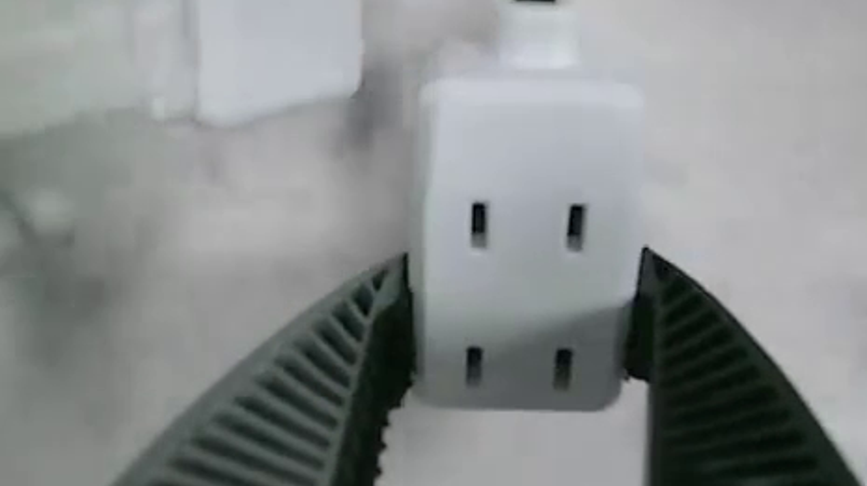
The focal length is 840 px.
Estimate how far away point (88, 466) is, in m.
0.149
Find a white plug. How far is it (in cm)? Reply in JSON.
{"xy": [526, 239], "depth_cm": 10.4}
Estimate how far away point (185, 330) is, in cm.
13.6
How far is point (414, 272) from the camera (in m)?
0.109
